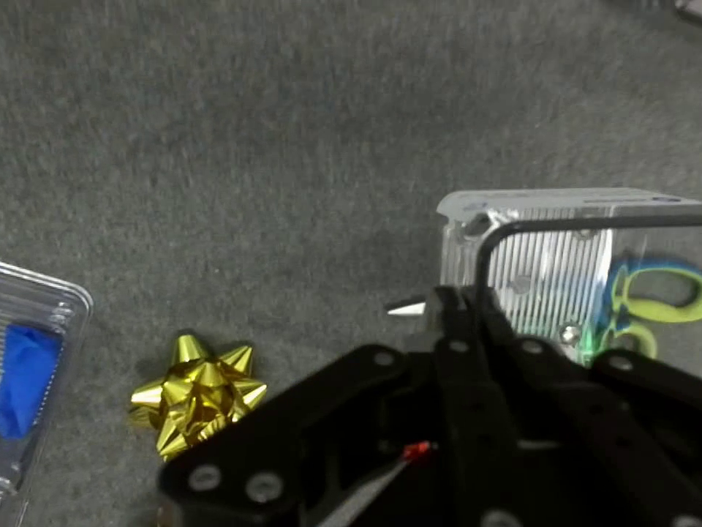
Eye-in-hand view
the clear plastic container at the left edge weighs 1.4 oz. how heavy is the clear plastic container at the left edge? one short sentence it weighs 1.4 oz.
I'd like the distance from the camera to the gold bow located at (199, 400). 27.0 cm
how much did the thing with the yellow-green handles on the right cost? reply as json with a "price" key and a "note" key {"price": null, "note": "can't tell the price from a photo"}
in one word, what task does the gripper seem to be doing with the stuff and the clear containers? sorting
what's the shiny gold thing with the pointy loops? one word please bow
What is the distance between the gold bow located at (199, 400) and the surface at (191, 468), measured point to point? 19.3 cm
